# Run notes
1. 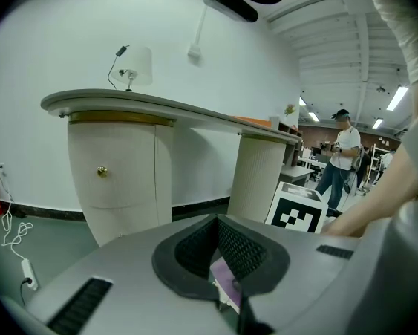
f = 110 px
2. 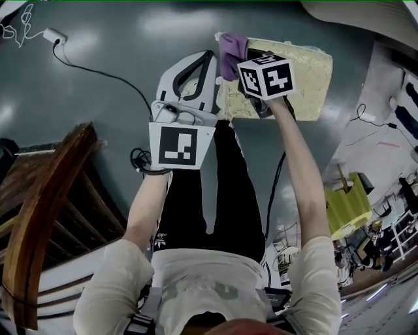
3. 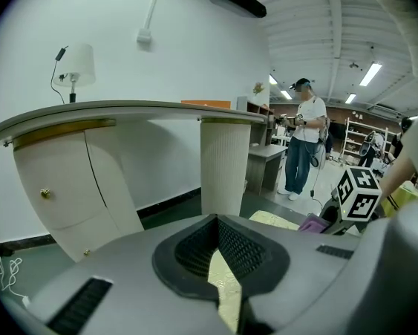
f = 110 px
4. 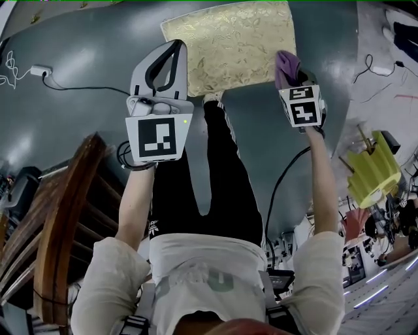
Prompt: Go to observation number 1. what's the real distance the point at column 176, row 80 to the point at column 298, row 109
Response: About 79.6 inches

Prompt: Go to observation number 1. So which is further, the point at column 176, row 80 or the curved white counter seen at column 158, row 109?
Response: The point at column 176, row 80

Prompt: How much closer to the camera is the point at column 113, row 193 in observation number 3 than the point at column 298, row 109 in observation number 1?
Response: 45.9 inches

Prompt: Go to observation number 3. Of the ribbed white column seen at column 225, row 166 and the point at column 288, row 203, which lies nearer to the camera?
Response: The ribbed white column seen at column 225, row 166

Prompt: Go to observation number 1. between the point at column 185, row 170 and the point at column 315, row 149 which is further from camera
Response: The point at column 315, row 149

